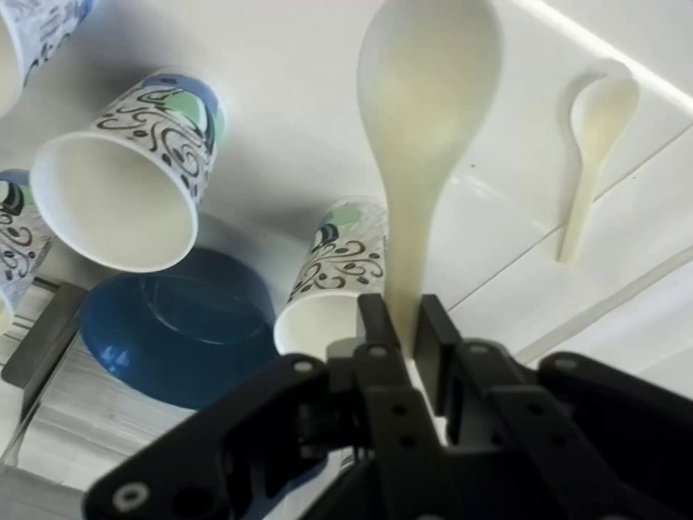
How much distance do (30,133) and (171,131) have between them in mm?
181

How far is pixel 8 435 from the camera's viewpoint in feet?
1.530

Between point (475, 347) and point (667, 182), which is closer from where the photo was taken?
point (475, 347)

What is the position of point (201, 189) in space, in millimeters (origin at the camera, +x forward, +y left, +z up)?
(285, 80, 39)

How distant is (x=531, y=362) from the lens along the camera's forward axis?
0.493 m

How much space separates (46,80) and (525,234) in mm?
355

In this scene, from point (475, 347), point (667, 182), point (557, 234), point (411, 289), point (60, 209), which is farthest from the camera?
point (557, 234)

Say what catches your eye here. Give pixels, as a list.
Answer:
- spoon (429,94)

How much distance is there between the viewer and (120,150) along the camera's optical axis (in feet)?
1.012

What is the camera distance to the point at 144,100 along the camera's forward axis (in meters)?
0.283

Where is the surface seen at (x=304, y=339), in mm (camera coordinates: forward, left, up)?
(345, 28, -52)

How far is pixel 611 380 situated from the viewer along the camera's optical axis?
119mm

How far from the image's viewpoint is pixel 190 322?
1.615 feet

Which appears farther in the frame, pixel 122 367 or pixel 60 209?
pixel 122 367

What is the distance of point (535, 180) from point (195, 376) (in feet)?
1.106

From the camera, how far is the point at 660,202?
0.369 m

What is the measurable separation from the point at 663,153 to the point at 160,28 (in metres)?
0.320

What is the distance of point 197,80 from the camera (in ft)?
1.075
